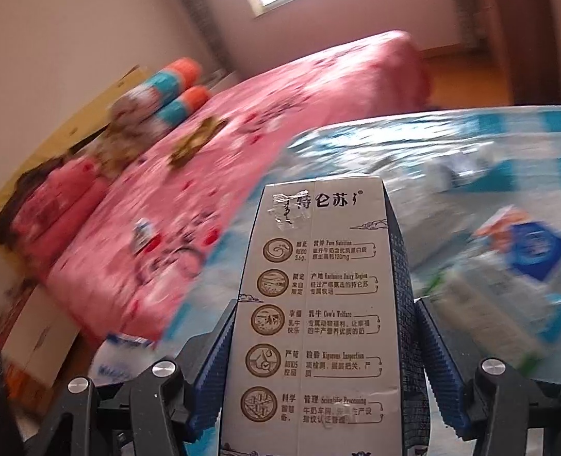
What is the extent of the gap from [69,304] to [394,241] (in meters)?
1.41

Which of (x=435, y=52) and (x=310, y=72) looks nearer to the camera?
(x=310, y=72)

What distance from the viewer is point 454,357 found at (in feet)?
0.24

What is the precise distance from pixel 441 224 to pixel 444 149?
0.14 meters

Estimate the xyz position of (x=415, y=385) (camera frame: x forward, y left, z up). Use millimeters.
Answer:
(85, -41, -51)

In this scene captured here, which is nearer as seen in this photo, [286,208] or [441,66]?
[286,208]

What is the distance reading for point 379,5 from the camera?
6.640 ft

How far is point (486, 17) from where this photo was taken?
123.2 cm

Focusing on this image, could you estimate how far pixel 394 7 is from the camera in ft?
6.52

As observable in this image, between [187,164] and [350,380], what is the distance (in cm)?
121.1

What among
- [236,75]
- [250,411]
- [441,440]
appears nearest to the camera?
[250,411]

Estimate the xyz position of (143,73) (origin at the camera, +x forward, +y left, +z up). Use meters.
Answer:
(2.387, 1.260, 1.327)

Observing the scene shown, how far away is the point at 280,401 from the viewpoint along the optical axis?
83 millimetres

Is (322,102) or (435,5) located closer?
(322,102)

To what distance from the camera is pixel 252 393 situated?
0.09 meters

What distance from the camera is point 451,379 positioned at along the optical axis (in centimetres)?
6.6

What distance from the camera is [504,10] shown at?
918 mm

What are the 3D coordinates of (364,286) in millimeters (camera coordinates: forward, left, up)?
(100, -27, -19)

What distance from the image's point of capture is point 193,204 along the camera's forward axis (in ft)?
2.91

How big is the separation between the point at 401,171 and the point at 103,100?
2604 millimetres

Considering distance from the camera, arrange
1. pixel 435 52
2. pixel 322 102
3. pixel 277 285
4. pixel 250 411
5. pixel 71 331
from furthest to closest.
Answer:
pixel 435 52
pixel 71 331
pixel 322 102
pixel 277 285
pixel 250 411

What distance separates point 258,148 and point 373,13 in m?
2.09

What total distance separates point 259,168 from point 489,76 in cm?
173.9
